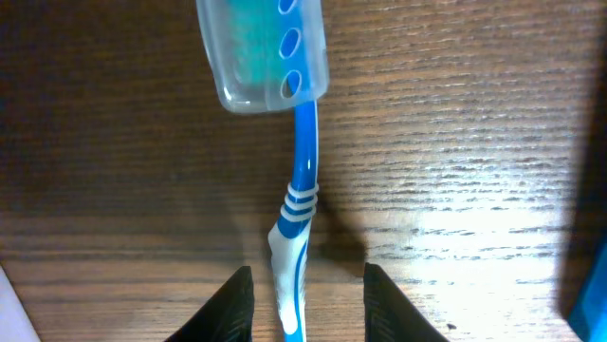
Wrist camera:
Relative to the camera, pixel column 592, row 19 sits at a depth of 7 cm.
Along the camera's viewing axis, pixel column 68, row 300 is 11 cm out.
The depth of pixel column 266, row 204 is 9 cm.
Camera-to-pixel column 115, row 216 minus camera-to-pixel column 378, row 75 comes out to 2 cm.
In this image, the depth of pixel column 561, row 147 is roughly 8 cm.
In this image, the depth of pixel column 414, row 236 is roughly 9 cm.
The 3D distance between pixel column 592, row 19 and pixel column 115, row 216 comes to 14 cm.
